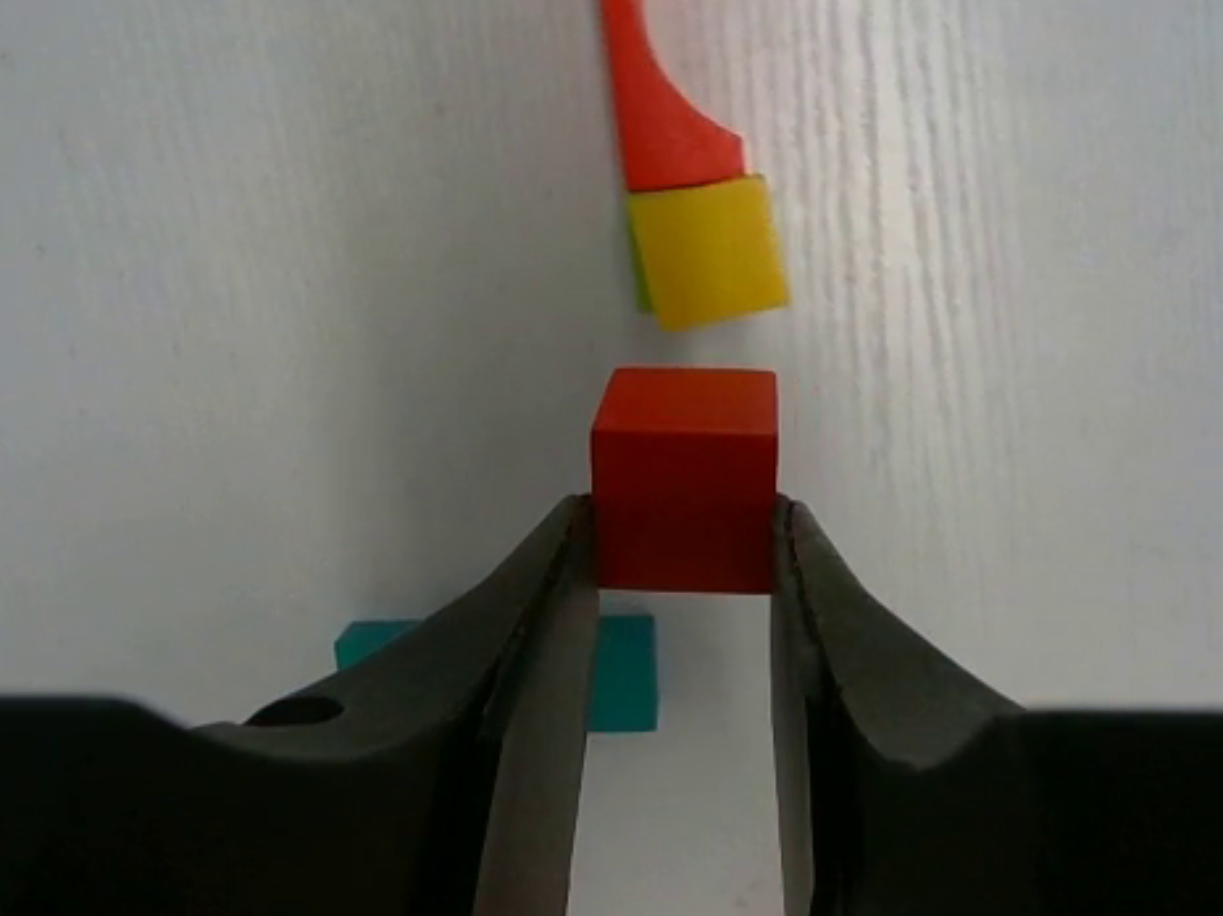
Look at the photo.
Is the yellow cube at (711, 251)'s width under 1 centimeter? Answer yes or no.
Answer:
No.
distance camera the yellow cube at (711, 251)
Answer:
186 millimeters.
